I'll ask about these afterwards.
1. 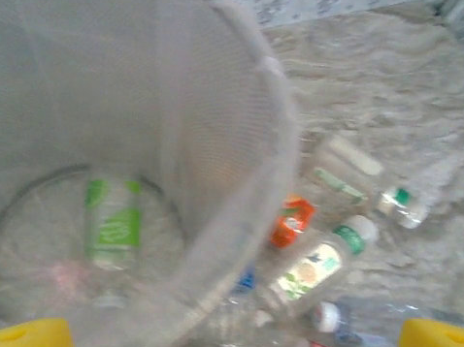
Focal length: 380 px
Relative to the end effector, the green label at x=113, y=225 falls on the left.
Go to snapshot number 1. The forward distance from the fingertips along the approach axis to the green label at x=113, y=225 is 26.5 centimetres.
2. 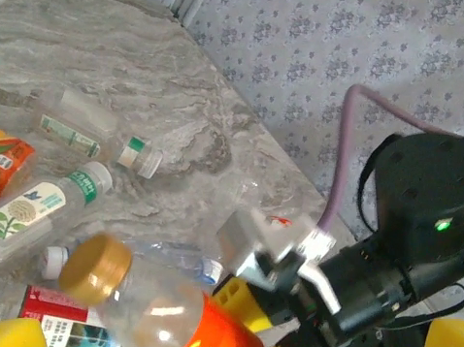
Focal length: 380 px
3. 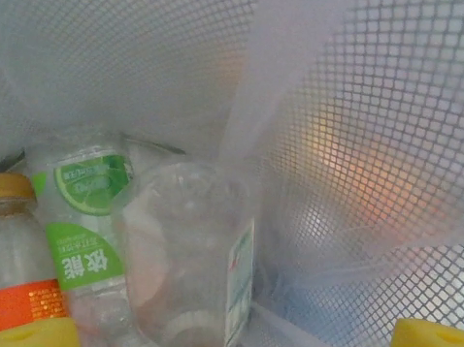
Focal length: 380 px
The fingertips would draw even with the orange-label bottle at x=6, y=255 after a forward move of 11.1 centimetres.
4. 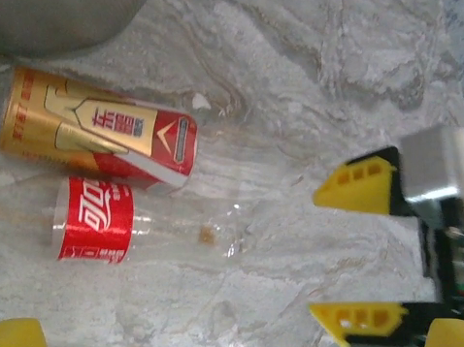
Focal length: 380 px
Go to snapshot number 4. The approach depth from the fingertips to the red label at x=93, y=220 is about 15.7 centimetres.
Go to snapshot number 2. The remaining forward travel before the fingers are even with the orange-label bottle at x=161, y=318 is 9.7 centimetres.
